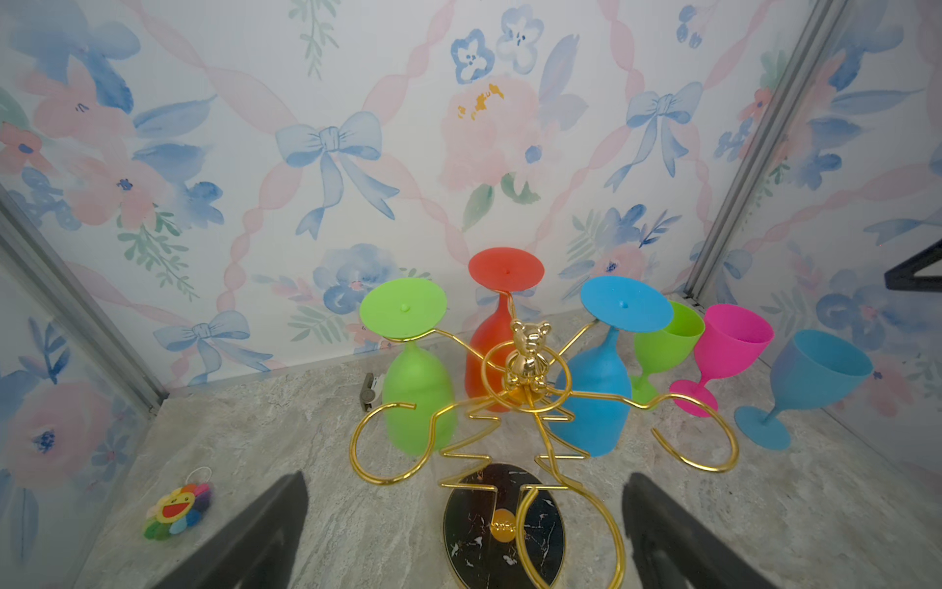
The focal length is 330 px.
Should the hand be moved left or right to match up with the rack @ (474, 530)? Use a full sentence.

Compared with the jaws, the rack @ (474, 530) is off to the right.

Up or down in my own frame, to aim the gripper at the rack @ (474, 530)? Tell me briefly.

Move the gripper down.

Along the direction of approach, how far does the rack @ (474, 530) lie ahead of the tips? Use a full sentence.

The forward offset of the rack @ (474, 530) from the gripper's fingertips along the gripper's axis is 189 millimetres.

